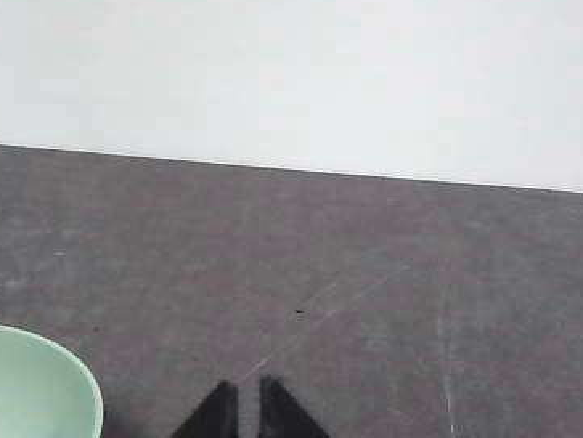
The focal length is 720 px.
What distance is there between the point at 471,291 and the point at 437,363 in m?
0.110

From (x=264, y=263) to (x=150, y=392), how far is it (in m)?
0.177

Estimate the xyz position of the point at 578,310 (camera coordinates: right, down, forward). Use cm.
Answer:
(20.4, 6.5, 53.2)

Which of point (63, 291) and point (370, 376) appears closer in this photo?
point (370, 376)

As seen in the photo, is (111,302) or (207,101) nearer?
(111,302)

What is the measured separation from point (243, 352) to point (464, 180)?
0.400 metres

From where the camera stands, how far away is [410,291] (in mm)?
526

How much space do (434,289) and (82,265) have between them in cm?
25.2

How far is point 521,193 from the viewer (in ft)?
2.505

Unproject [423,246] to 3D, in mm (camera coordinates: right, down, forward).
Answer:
(108, 23, 605)

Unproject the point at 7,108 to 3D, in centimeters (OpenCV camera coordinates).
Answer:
(-27.6, -10.8, 69.4)

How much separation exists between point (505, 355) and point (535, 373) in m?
0.021

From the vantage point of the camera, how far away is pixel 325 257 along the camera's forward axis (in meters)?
0.561

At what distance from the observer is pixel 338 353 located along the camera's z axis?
43.8cm

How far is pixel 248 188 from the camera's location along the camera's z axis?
68.2 centimetres

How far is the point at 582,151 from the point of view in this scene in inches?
29.24

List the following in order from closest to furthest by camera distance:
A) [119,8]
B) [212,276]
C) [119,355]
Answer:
1. [119,355]
2. [212,276]
3. [119,8]

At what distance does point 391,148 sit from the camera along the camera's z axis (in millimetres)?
732

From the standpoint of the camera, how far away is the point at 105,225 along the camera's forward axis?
564 mm

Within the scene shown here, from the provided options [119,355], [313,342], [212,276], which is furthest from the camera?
[212,276]

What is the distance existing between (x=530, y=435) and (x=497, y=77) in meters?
0.409

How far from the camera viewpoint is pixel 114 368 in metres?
0.395

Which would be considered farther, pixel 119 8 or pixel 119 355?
pixel 119 8
